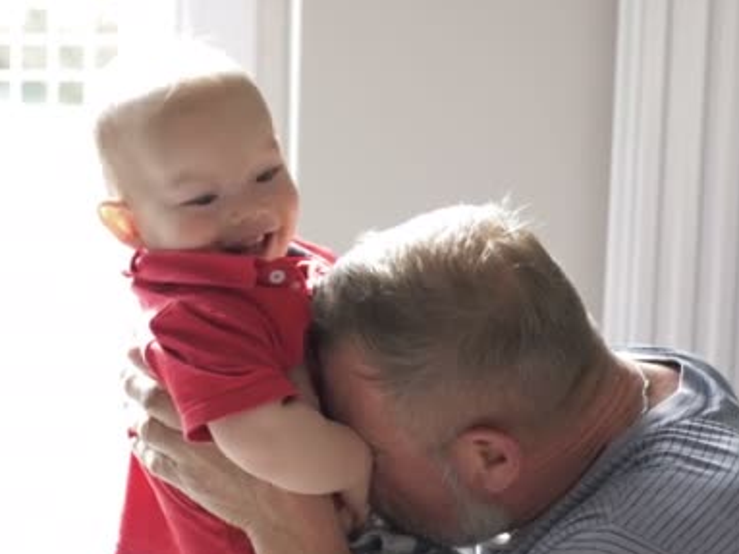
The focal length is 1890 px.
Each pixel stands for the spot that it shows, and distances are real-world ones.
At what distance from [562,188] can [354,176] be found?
331mm

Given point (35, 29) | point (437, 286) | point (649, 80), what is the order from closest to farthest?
point (437, 286)
point (649, 80)
point (35, 29)

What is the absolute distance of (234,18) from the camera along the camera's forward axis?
295 centimetres

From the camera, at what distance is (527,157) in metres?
2.93

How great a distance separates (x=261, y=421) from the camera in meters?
1.60

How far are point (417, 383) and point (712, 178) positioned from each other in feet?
4.69

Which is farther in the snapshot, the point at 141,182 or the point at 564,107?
the point at 564,107

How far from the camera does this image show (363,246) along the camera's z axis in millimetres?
1653

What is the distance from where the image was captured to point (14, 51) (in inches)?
142

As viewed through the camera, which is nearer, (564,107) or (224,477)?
(224,477)

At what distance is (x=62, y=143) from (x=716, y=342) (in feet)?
4.44

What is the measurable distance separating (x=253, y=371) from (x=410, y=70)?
1.36 metres

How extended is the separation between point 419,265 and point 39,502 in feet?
7.01

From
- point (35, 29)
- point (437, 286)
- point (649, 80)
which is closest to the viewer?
point (437, 286)

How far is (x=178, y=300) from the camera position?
164cm

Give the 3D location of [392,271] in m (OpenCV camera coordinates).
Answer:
(0.02, 0.00, 1.61)

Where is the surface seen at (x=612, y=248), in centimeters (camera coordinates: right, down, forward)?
(38, -5, 294)

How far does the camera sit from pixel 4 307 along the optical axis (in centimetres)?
370

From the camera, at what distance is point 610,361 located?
5.41ft

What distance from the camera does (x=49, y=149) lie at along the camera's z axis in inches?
142

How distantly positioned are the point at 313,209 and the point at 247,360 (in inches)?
51.2

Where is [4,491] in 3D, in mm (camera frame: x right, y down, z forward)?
(-696, 409, 3606)

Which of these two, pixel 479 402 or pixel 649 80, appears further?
pixel 649 80
